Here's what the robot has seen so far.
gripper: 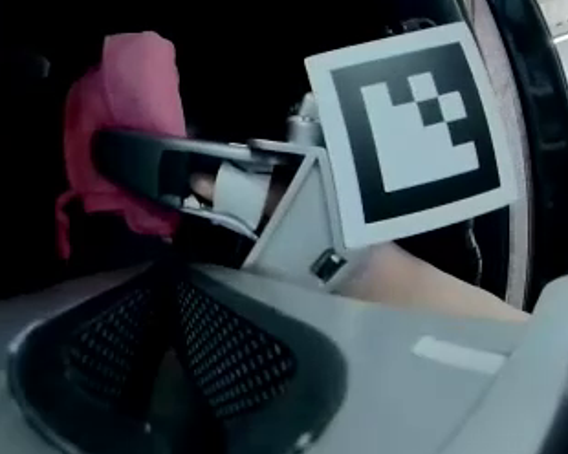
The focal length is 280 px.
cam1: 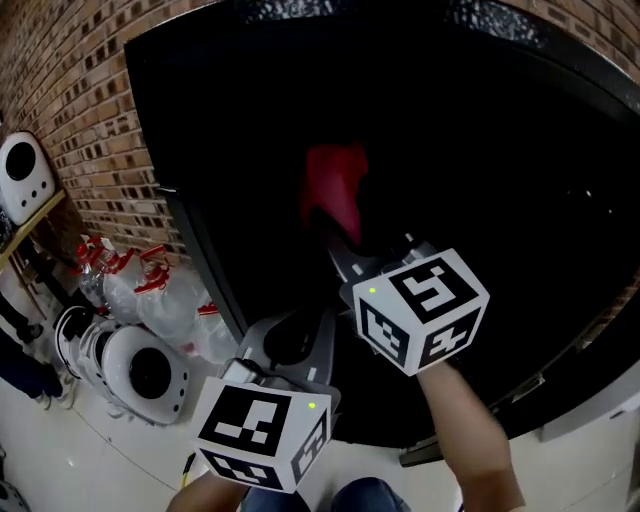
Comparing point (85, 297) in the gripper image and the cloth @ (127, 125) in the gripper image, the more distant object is the cloth @ (127, 125) in the gripper image.
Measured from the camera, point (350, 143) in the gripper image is 0.093 meters away.
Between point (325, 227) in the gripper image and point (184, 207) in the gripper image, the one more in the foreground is point (325, 227) in the gripper image.
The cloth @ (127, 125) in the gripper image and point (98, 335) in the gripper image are 0.116 meters apart.
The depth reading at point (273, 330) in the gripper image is 0.079 meters.
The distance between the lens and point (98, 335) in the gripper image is 0.073 meters.
